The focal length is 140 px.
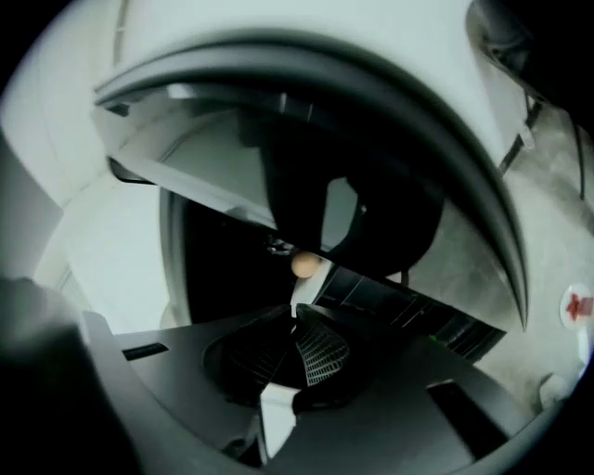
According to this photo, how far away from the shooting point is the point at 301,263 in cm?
20.4
